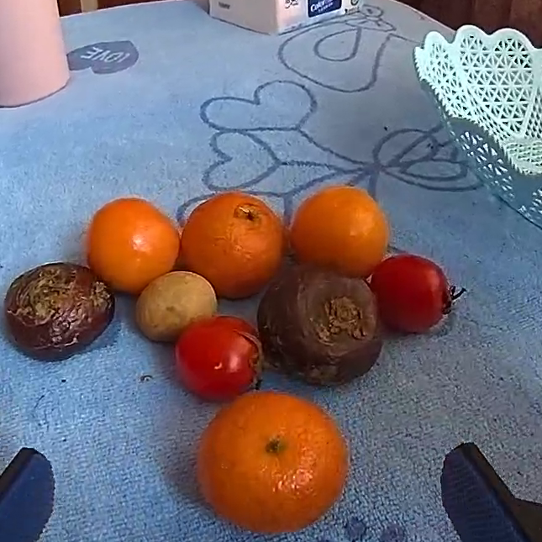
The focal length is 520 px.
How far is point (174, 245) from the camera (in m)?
0.19
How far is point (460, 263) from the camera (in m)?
0.21
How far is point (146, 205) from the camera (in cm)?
18.9
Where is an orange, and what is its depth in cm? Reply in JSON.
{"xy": [271, 459], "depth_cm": 12.2}
